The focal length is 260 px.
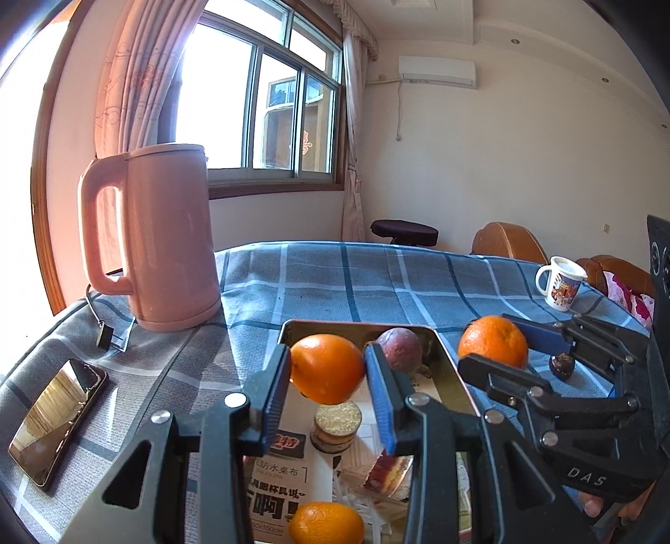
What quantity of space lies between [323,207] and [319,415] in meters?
2.101

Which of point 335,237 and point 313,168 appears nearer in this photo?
point 313,168

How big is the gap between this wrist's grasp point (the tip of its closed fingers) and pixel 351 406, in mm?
66

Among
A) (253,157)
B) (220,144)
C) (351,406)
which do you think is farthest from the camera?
(253,157)

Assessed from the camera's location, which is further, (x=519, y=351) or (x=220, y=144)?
(x=220, y=144)

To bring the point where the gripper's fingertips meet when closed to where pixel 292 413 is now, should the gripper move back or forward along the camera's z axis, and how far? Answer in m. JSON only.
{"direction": "forward", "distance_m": 0.058}

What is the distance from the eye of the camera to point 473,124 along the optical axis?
5.941 feet

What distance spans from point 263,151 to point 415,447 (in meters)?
1.722

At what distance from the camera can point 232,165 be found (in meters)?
1.257

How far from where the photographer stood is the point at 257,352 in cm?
25.9

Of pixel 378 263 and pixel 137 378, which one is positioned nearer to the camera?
pixel 137 378

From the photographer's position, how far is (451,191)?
216.7cm

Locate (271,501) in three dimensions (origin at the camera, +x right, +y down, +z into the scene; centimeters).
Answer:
(-3.4, 13.3, 11.3)

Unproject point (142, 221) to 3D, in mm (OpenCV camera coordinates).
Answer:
(-212, -74, 230)

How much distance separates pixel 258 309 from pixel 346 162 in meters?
2.290

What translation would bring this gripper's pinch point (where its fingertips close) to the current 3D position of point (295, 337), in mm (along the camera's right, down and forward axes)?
(-32, 16, 118)

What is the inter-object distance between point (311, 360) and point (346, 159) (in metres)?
2.471

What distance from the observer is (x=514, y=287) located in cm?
44.3

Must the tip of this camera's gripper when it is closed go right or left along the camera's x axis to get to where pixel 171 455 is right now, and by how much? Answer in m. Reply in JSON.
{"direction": "left", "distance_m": 0.045}

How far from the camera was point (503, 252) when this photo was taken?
4.057 ft

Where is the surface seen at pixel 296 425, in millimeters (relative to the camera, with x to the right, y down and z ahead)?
(-24, 109, 179)

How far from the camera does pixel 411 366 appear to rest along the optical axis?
8.27 inches

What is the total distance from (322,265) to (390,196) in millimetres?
2304

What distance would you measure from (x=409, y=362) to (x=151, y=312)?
300 mm

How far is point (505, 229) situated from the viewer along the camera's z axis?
1259 millimetres

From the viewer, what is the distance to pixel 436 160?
6.968 feet

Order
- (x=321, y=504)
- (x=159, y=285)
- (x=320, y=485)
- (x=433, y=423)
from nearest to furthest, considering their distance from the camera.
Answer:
(x=433, y=423)
(x=321, y=504)
(x=320, y=485)
(x=159, y=285)
